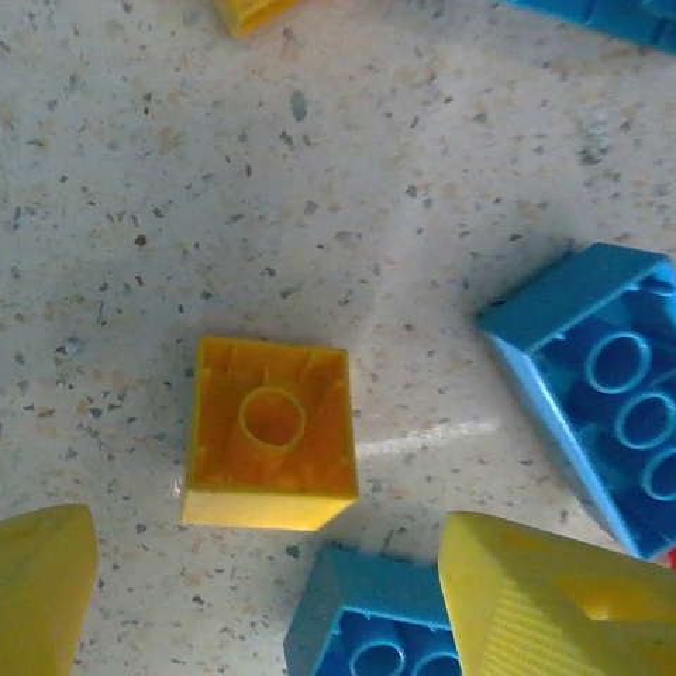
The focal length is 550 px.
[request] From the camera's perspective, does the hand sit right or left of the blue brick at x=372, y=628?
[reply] left
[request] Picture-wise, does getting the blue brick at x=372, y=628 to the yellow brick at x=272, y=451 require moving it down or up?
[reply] up
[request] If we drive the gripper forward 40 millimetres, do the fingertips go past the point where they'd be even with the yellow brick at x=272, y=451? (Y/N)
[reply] Y.
